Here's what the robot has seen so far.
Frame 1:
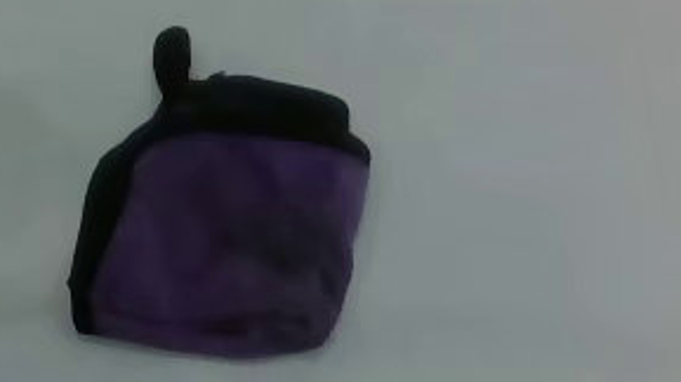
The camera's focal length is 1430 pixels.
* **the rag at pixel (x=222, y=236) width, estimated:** 4.3 in
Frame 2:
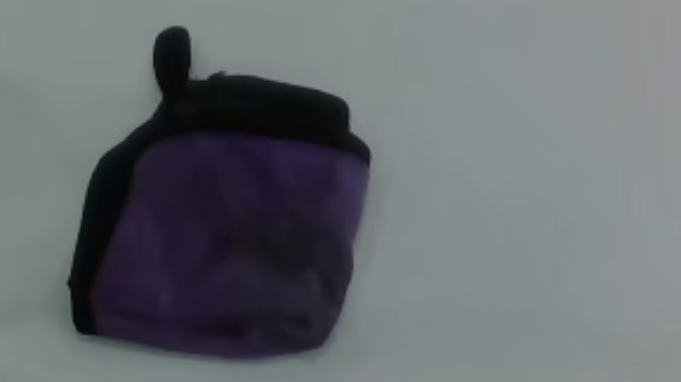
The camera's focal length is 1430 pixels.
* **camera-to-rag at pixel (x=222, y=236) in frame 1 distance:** 21.7 in
